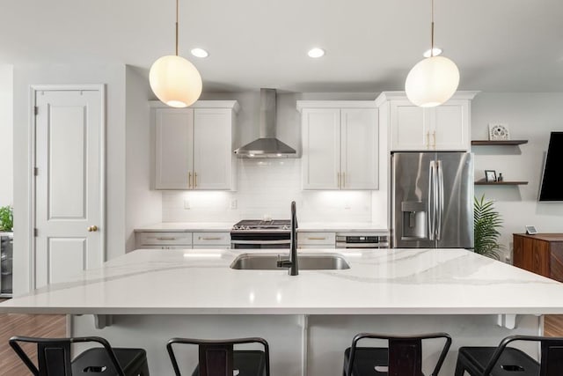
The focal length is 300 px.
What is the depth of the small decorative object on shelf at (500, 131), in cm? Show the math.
Opposite edges: (488, 131), (509, 131)
Physical size ≈ 27.1 cm
Apparent size = 509 - 488 = 21 px
Distance from the camera = focal length × physical size / apparent size = 300 × 27.1 / 21 = 387.1 cm
